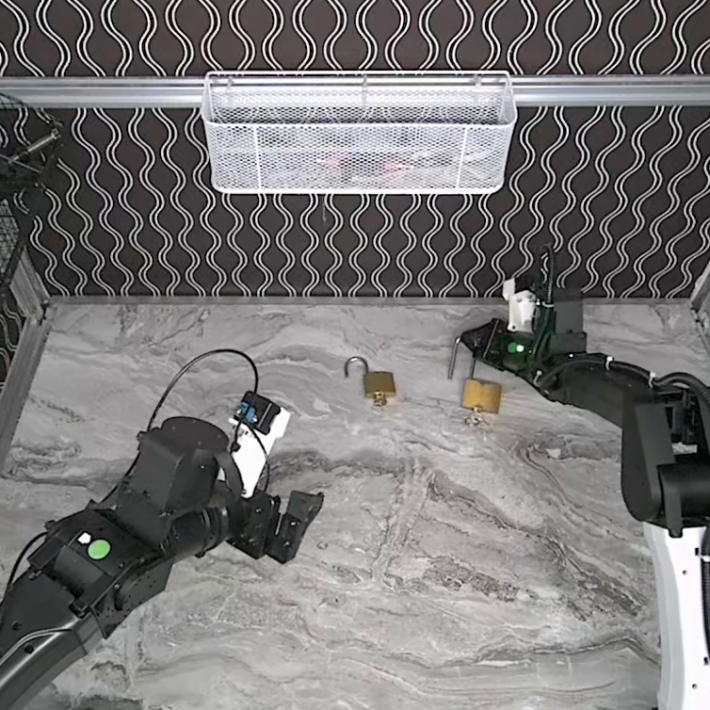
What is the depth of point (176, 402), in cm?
109.8
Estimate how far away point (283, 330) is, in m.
1.20
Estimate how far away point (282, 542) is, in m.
0.67
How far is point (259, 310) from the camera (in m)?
1.22
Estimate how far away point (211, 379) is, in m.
1.12
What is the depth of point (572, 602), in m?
0.90
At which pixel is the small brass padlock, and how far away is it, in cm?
(378, 386), 111.0 cm
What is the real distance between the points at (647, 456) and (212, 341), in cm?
72.8
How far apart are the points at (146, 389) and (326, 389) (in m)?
0.28
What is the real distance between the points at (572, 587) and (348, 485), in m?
0.33
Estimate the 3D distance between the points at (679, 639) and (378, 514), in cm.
41.1
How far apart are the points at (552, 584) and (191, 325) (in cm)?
69.6
